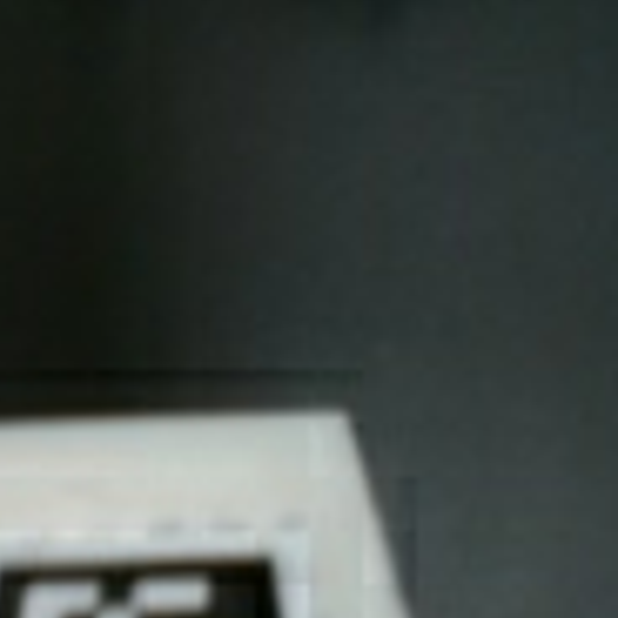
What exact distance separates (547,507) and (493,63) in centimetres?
3.5

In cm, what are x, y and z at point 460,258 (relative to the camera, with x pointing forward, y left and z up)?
(14.2, -1.9, 0.4)

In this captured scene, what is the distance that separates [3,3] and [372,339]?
53 mm

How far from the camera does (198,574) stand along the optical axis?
73 millimetres

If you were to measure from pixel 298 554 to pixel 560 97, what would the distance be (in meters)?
0.08

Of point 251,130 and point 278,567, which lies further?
point 251,130

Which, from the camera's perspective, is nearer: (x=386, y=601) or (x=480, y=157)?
(x=386, y=601)

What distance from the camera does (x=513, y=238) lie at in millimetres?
143

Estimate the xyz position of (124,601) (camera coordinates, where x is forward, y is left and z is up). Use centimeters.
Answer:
(7.0, 1.2, -1.1)

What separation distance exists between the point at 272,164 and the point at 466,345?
0.097 feet

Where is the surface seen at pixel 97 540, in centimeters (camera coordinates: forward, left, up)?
(7.5, 1.5, -0.9)

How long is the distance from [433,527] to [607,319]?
0.03m

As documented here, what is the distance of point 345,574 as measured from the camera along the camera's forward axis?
7.4 centimetres

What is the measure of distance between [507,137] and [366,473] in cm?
3.0

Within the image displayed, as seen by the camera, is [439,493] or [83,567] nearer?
[83,567]

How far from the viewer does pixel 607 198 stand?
0.14m

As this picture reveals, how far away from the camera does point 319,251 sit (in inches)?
5.49

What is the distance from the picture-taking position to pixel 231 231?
0.14 metres

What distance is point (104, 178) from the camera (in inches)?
5.28

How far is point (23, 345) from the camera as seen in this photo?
0.14 m

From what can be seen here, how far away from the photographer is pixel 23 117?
131mm
